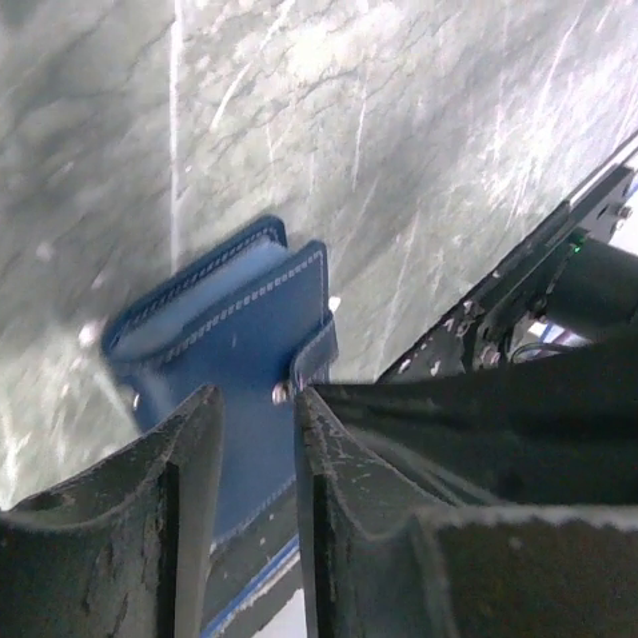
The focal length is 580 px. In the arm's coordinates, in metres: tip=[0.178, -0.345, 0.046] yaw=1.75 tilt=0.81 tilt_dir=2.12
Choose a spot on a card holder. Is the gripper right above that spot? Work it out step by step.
Card holder: at (232, 330)
Spot straight below the gripper: (198, 349)
Error right in the picture ≈ 0.013 m
Error up in the picture ≈ 0.000 m
Picture right, in the arm's axes = (cos(yaw), sin(yaw)) = (cos(1.75), sin(1.75)) = (-0.178, 0.984)
Picture up, in the arm's axes = (-sin(yaw), cos(yaw)) = (-0.984, -0.178)
Move = error right × picture right + error up × picture up = 0.013 × (-0.178, 0.984) + 0.000 × (-0.984, -0.178) = (-0.002, 0.013) m
Target = tip + move = (0.178, -0.345) + (-0.002, 0.013) = (0.176, -0.332) m
Distance to move = √((-0.002)² + 0.013²) = 0.013 m
Lined up (within 0.02 m)? 0.013 < 0.02, so yes
